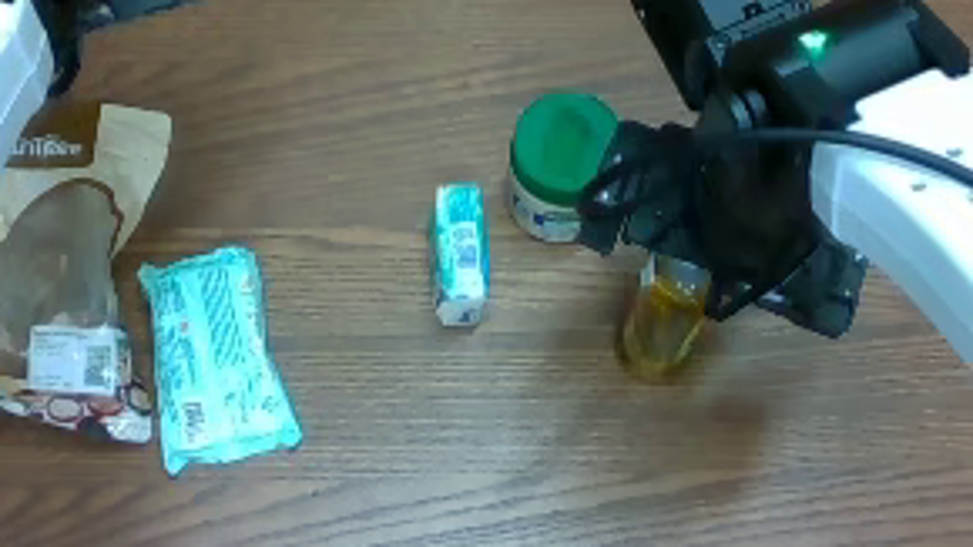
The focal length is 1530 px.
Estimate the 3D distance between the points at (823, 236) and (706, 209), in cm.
7.5
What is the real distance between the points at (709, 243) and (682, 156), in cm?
5.2
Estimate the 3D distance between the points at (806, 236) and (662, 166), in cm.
7.7
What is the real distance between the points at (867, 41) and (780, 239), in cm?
14.5
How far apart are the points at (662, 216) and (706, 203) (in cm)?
4.4
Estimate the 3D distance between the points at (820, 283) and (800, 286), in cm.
1.0
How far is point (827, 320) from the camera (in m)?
0.748
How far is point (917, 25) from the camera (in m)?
0.565
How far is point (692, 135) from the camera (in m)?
0.751
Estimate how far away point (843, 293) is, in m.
0.753
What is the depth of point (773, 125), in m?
0.572
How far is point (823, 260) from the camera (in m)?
0.736
